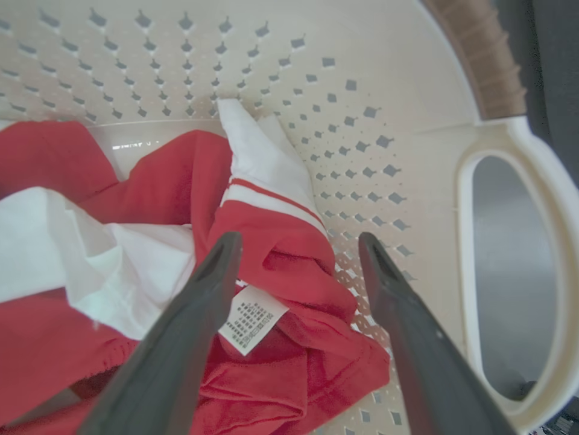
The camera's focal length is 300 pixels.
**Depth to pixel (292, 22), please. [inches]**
About 4.4 in from the camera.

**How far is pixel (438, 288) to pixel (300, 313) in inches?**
The distance is about 2.6 in.

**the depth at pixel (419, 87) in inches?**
Depth: 4.0 in.

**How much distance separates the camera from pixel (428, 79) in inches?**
Estimated at 3.9 in.

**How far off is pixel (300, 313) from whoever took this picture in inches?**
Approximately 5.8 in.

